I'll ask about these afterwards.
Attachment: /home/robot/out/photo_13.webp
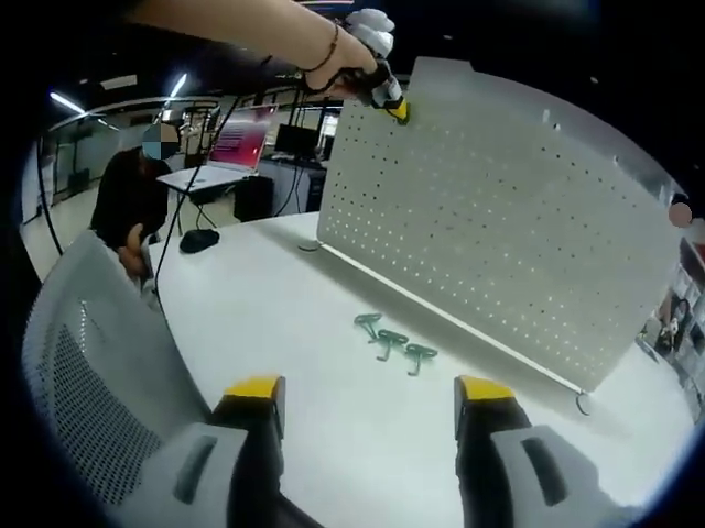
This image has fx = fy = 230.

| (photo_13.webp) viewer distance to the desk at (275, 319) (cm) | 30.9 |
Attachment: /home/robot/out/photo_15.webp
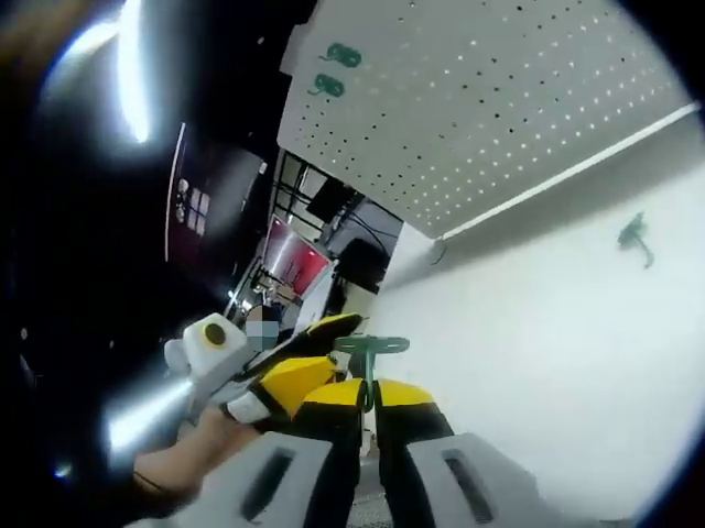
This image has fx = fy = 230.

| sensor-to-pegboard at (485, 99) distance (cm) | 18.5 |
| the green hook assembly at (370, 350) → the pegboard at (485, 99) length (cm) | 28.0 |
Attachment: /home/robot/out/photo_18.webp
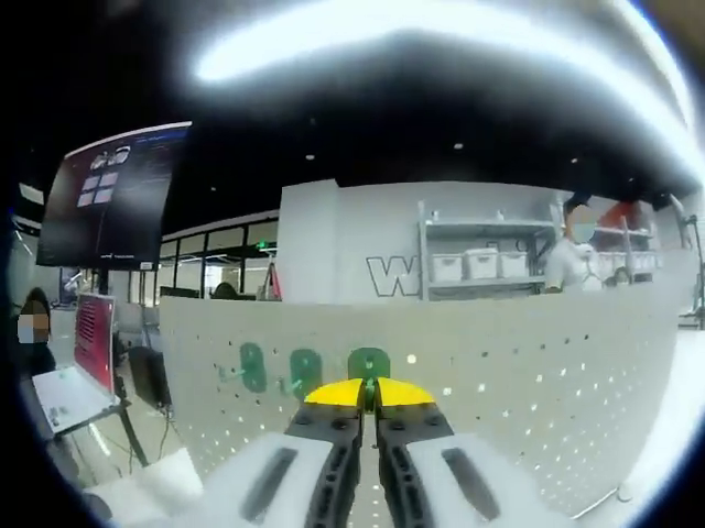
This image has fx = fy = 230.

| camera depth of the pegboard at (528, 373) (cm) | 13.0 |
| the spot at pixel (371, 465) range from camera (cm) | 14.0 |
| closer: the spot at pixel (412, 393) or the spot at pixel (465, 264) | spot at pixel (412, 393) |
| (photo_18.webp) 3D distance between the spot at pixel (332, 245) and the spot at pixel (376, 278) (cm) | 63.4 |
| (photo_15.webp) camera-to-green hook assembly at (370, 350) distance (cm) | 13.2 |
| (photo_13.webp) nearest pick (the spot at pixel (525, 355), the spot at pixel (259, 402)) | spot at pixel (259, 402) |
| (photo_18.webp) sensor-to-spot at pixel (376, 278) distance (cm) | 266.8 |
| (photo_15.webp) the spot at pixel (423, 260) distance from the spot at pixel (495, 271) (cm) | 21.2 |
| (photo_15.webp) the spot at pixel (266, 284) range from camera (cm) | 470.2 |
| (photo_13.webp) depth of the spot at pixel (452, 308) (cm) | 39.7 |
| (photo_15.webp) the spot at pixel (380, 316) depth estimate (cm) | 53.1 |
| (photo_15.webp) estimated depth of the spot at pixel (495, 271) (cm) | 28.1 |
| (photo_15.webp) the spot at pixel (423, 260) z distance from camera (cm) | 48.5 |
